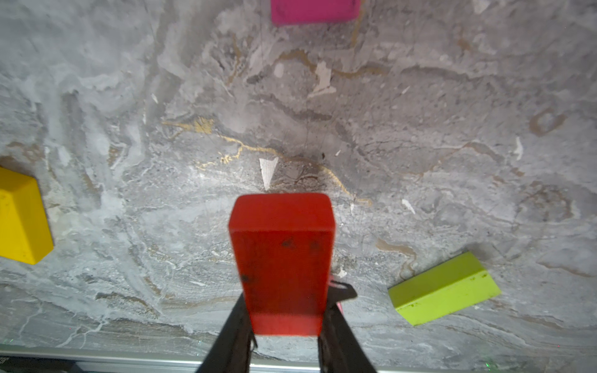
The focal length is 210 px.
the red block located at (280, 227) width (real): 0.027 meters
the red block located at (280, 227) camera range: 0.053 meters
the pink block located at (291, 12) depth estimate: 0.067 meters
